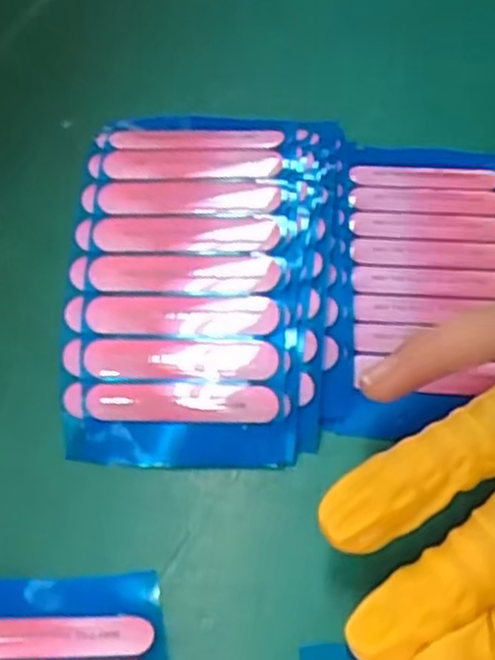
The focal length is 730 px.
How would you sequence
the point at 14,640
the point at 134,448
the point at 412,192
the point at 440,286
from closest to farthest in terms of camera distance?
the point at 14,640
the point at 134,448
the point at 440,286
the point at 412,192

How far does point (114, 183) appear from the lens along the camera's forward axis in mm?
211

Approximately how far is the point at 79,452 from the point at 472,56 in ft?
1.306

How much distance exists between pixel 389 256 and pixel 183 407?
0.289 ft

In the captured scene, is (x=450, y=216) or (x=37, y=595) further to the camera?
(x=450, y=216)

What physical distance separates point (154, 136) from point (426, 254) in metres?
0.093

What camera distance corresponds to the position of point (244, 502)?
196 mm

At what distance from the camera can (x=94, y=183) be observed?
212mm

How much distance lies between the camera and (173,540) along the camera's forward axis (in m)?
0.190

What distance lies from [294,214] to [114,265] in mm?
52

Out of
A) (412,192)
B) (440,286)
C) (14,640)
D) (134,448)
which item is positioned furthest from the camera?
(412,192)

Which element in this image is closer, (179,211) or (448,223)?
(179,211)

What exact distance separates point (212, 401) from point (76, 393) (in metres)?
0.037

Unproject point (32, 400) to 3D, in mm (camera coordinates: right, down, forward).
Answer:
(-64, 21, 216)

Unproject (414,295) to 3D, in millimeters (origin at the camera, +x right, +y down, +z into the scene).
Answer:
(52, -11, 228)

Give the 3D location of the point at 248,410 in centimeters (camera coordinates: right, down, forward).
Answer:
(0.0, 2.1, 19.3)

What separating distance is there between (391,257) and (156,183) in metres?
0.079

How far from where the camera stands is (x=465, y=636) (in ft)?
0.520

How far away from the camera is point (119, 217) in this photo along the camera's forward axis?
0.675 feet

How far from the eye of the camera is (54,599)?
172 mm

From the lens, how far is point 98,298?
0.198m

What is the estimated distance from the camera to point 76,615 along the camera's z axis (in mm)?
170
